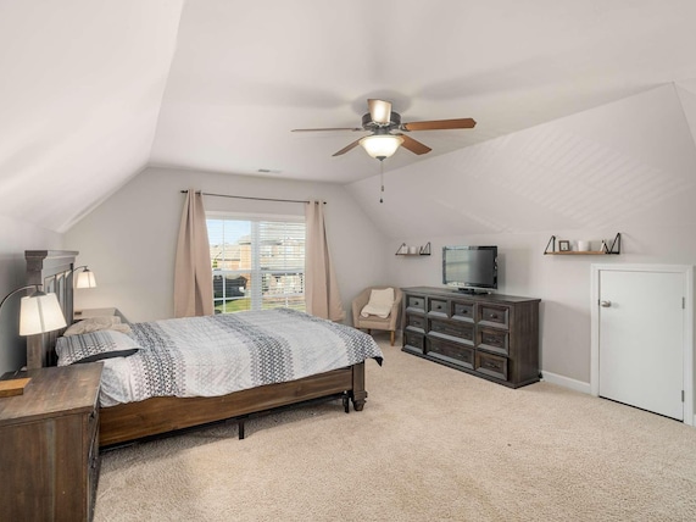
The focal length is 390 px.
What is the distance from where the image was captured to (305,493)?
88.3 inches

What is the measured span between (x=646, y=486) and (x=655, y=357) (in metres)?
1.47

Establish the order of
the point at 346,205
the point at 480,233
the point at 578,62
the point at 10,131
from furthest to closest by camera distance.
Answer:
1. the point at 346,205
2. the point at 480,233
3. the point at 578,62
4. the point at 10,131

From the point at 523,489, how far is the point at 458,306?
2.55 metres

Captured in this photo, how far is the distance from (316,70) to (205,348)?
2.07 m

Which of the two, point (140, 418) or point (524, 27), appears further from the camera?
point (140, 418)

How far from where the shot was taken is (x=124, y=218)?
185 inches

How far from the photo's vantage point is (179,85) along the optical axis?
248cm

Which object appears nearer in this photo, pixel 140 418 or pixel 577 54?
pixel 577 54

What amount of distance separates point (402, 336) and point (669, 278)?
309 cm

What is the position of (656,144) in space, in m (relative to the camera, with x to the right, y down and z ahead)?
(2.23, -0.84, 2.89)

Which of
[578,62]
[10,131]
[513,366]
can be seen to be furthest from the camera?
[513,366]

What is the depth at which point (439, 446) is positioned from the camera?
2.78 meters

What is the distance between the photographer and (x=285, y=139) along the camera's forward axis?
3.69m

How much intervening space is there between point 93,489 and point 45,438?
0.61 metres

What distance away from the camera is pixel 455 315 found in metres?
4.77

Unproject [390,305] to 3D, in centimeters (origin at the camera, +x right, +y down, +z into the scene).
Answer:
(63, 67, 585)

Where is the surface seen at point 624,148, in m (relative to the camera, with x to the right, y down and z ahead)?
(2.12, -0.87, 3.06)

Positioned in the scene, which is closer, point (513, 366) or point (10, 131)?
point (10, 131)

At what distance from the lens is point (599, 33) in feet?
6.33

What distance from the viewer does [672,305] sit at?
332 centimetres

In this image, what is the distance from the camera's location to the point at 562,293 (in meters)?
4.14

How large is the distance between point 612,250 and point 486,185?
1324 millimetres
